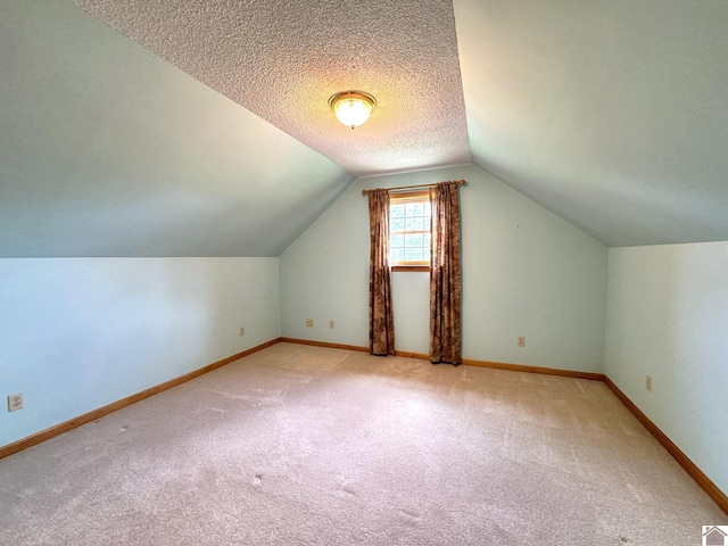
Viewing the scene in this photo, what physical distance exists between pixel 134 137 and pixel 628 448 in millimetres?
3622

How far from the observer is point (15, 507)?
1555mm

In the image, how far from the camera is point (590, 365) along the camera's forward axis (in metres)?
3.15

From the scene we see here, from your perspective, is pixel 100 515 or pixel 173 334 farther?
pixel 173 334

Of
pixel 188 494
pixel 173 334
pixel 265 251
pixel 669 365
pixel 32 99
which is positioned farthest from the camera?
pixel 265 251

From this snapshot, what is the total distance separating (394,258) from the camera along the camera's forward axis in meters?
3.97

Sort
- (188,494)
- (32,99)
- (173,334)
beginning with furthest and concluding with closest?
(173,334) > (188,494) > (32,99)

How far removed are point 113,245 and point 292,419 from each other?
199 centimetres

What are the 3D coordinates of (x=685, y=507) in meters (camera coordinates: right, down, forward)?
(1.60, 1.17, 1.51)

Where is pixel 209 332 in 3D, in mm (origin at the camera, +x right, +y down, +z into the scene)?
(-1770, 686, 3496)

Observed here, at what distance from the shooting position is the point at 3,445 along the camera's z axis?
77.4 inches

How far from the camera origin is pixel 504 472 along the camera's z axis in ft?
5.90

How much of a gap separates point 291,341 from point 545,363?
3306 millimetres

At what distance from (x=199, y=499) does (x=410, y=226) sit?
3248 millimetres

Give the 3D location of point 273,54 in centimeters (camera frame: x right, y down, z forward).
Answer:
(-45, -108, 150)

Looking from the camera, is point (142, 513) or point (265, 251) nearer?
point (142, 513)

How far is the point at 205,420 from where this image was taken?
240 cm

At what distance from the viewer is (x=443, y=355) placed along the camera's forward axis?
3.63 meters

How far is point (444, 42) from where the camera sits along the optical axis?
1.43 m

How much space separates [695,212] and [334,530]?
2.26 metres

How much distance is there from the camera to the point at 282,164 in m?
2.81

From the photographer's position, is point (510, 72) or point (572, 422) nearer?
point (510, 72)

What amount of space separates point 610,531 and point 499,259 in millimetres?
2469
